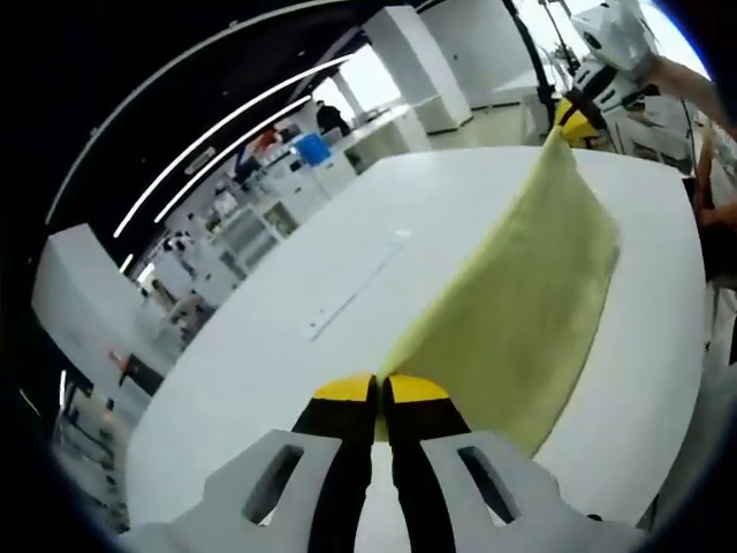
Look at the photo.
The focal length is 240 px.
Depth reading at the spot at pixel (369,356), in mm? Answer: 337 millimetres
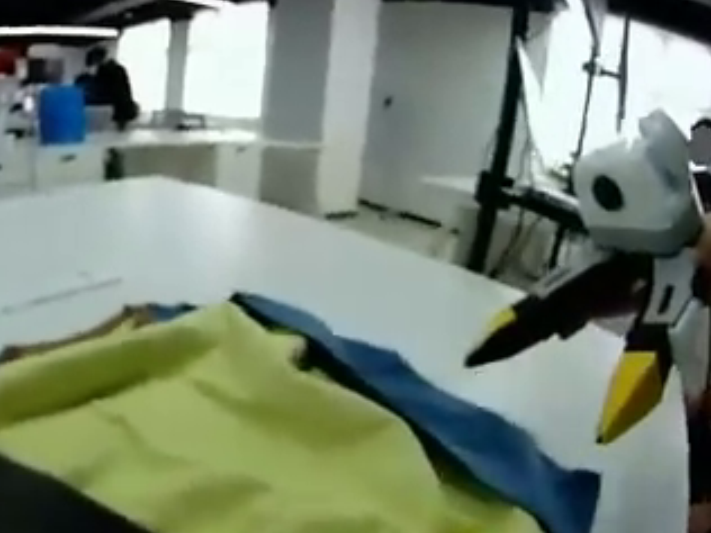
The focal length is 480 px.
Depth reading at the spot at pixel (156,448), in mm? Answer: 232 millimetres
